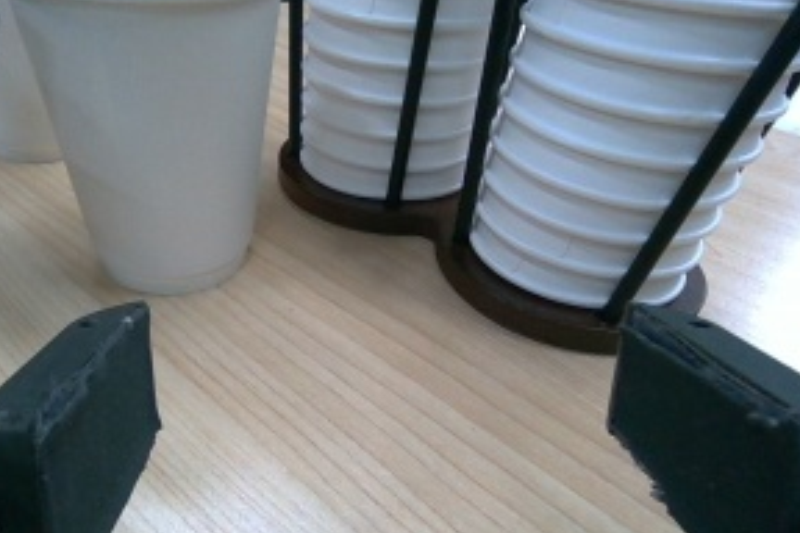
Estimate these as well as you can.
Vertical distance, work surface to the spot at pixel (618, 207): 5.5 cm.
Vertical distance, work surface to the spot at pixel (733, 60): 10.3 cm.
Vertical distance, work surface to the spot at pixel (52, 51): 9.0 cm.
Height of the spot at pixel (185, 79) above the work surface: 8.5 cm.
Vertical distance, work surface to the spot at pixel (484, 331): 0.0 cm.
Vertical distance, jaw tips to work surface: 7.2 cm.
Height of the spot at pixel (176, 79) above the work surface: 8.5 cm.
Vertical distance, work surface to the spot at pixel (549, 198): 5.0 cm.
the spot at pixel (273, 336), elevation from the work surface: 0.0 cm.
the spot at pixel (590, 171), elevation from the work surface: 6.4 cm.
